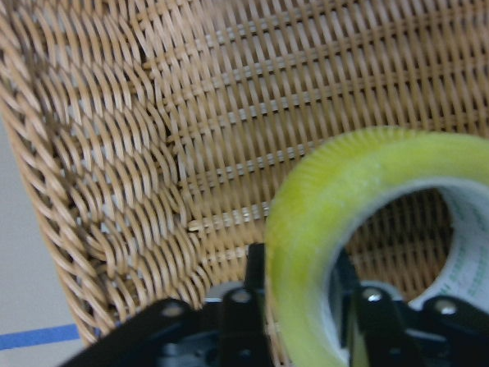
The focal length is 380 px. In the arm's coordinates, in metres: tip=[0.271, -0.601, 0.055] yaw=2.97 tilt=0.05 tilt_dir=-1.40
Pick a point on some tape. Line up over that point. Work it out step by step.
Tape: pixel (362, 170)
Spot straight below the gripper: (296, 266)
Offset right in the image ≈ 0.024 m
Offset up in the image ≈ 0.042 m
Image right, in the arm's axes = (cos(yaw), sin(yaw)) = (cos(2.97), sin(2.97)) = (-0.985, 0.171)
Image up, in the arm's axes = (-sin(yaw), cos(yaw)) = (-0.171, -0.985)
Move = offset right · image right + offset up · image up = 0.024 · (-0.985, 0.171) + 0.042 · (-0.171, -0.985) = (-0.031, -0.037) m
Target = tip + move = (0.271, -0.601) + (-0.031, -0.037) = (0.240, -0.638) m
Length of the move = √((-0.031)² + (-0.037)²) = 0.048 m
Lined up already (within 0.02 m)? 0.048 ≥ 0.02, so no
